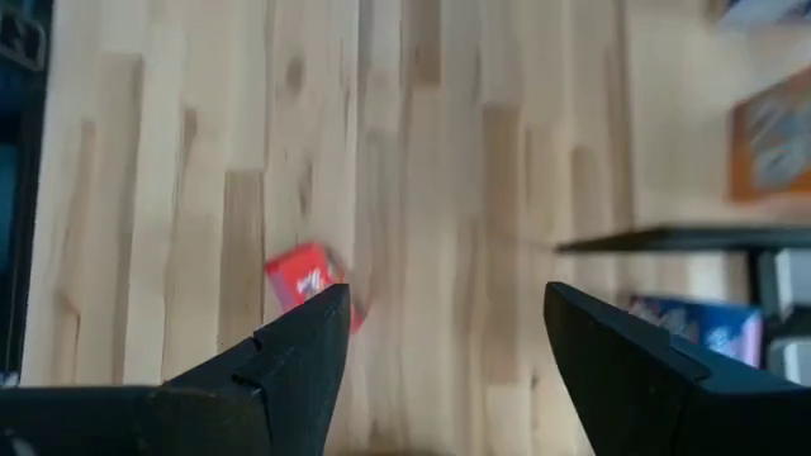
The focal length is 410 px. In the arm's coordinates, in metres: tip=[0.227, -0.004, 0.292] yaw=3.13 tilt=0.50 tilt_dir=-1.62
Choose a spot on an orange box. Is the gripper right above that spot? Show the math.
Orange box: pixel (773, 134)
Where the gripper would land: (416, 288)
Error right in the image: about 0.212 m
Error up in the image: about 0.095 m
Image right, in the arm's axes = (cos(yaw), sin(yaw)) = (cos(3.13), sin(3.13)) = (-1.000, 0.012)
Image up, in the arm's axes = (-sin(yaw), cos(yaw)) = (-0.012, -1.000)
Move = error right * image right + error up * image up = 0.212 * (-1.000, 0.012) + 0.095 * (-0.012, -1.000) = (-0.213, -0.092) m
New position = tip + move = (0.227, -0.004) + (-0.213, -0.092) = (0.014, -0.096) m
Length of the move = sqrt((-0.213)^2 + (-0.092)^2) = 0.232 m
Lined up (within 0.02 m)? 0.232 >= 0.02, so no
